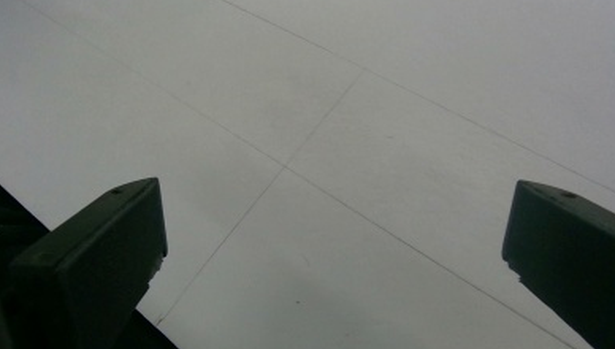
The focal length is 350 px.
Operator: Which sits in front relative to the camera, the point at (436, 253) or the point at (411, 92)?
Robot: point at (436, 253)
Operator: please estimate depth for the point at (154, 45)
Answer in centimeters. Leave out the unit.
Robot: 25.4
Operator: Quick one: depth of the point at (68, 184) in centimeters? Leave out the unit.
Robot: 20.6
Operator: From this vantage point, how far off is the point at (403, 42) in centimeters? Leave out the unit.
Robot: 25.0
